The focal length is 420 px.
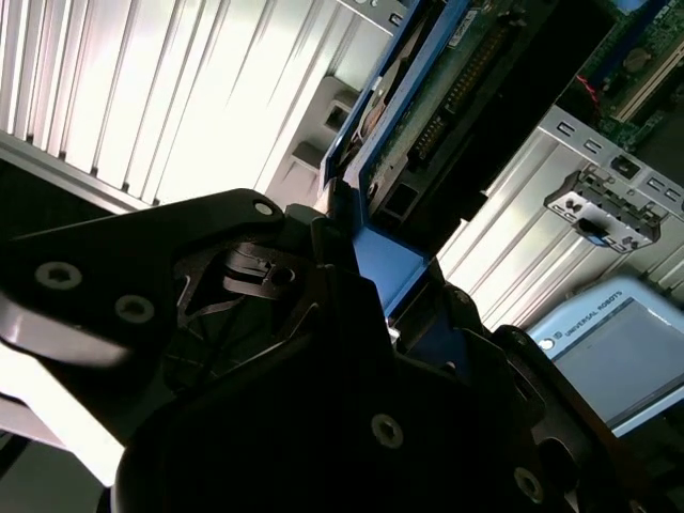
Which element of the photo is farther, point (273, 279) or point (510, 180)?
point (510, 180)

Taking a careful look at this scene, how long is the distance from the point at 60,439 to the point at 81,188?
1.728 feet

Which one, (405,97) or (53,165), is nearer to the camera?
(405,97)

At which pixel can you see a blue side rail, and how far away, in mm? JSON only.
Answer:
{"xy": [377, 257], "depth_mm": 133}

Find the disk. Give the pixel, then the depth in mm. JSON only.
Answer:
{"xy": [449, 96], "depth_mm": 123}

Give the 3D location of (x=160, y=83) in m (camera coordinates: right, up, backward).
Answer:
(-0.192, 0.182, -0.449)

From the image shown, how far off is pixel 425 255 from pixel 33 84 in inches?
20.71

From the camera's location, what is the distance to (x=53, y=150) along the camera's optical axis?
49.7cm

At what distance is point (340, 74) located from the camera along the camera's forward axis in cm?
42.7

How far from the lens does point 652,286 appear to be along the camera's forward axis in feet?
1.675

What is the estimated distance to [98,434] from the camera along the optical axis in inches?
2.49

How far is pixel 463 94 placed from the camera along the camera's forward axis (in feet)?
0.395

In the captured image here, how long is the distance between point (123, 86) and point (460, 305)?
1.540 ft

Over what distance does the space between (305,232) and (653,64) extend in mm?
422

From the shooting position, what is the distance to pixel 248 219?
0.334ft

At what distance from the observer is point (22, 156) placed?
19.79 inches

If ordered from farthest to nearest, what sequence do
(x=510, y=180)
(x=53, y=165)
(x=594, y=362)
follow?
(x=594, y=362), (x=53, y=165), (x=510, y=180)

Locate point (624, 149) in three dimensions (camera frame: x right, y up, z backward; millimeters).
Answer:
(283, 105, -417)

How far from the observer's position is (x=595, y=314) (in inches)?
19.63
